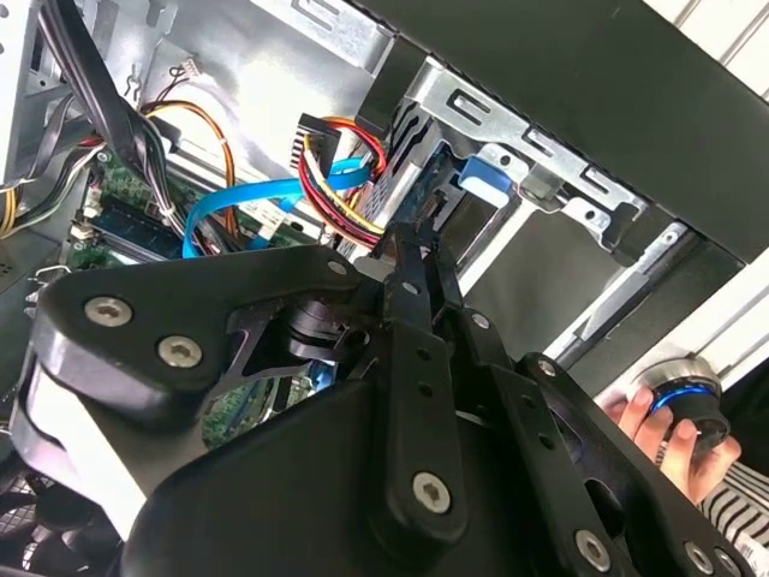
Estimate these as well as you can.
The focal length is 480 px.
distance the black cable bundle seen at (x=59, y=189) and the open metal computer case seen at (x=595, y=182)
Estimated: 32.0 cm.
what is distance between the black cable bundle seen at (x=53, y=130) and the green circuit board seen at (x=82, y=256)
The distance is about 14.0 cm.
